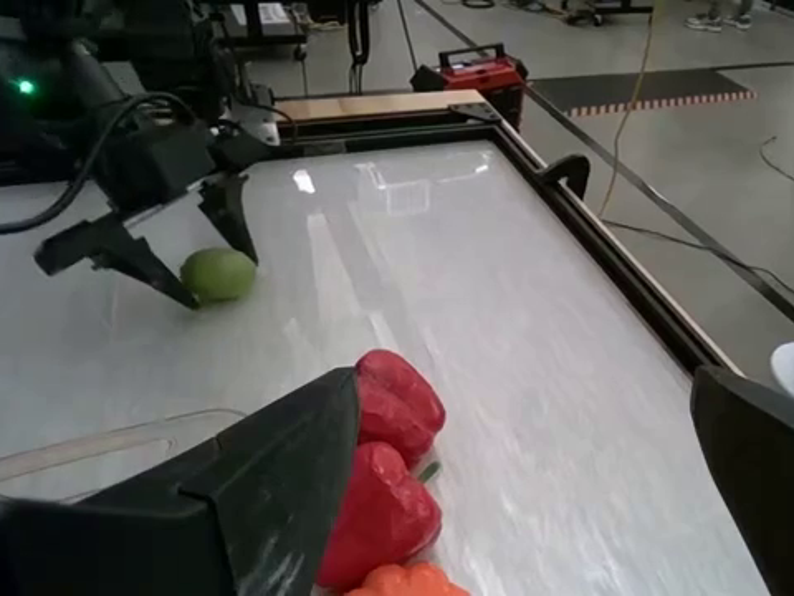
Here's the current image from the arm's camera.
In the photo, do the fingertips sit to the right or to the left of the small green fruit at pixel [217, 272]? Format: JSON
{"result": "right"}

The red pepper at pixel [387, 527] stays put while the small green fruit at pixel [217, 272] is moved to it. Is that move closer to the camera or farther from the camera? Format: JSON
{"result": "closer"}

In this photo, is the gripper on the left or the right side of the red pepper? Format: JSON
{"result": "right"}

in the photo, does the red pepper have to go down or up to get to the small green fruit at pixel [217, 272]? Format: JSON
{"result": "up"}

